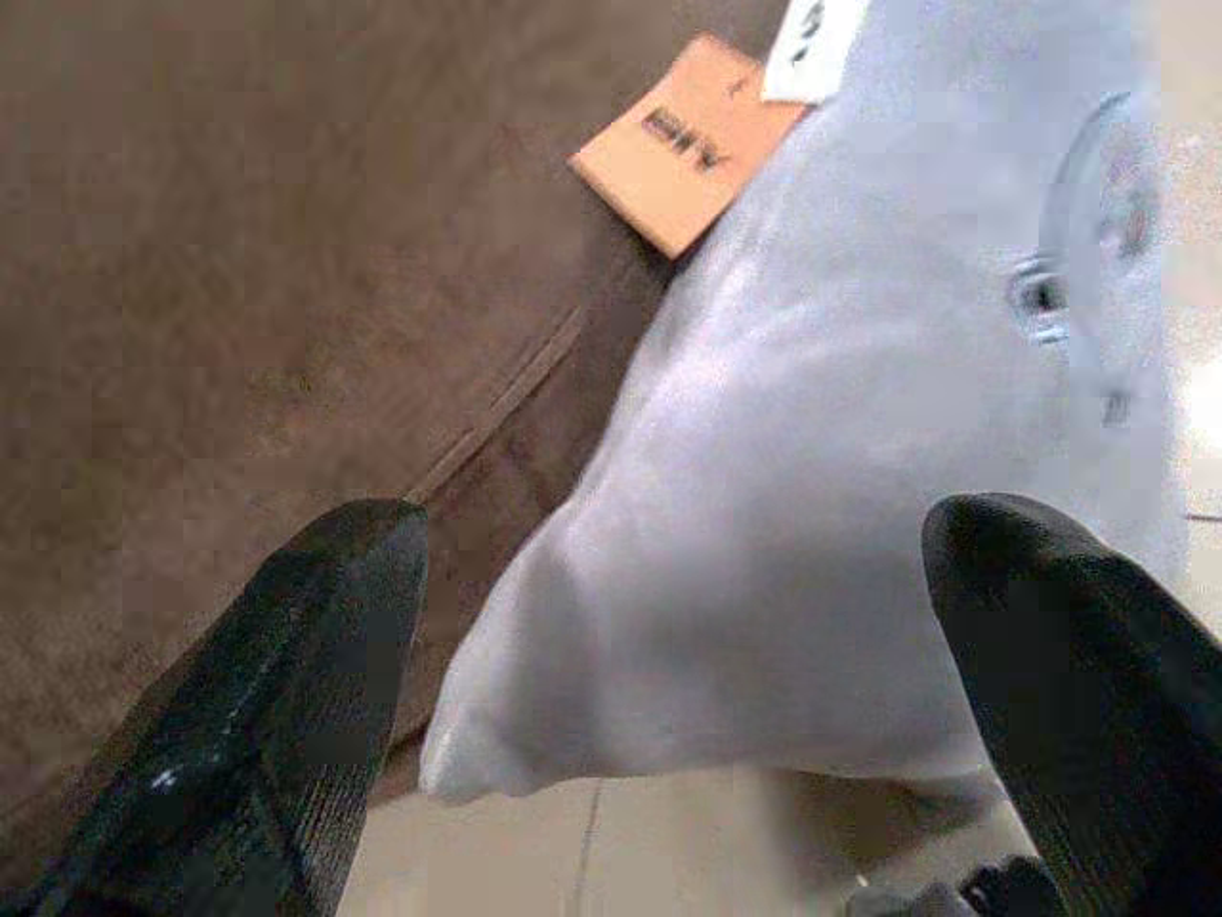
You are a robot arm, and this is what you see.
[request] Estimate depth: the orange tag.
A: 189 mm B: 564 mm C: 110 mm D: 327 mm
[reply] A
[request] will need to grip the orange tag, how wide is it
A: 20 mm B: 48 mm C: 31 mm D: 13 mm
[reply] B
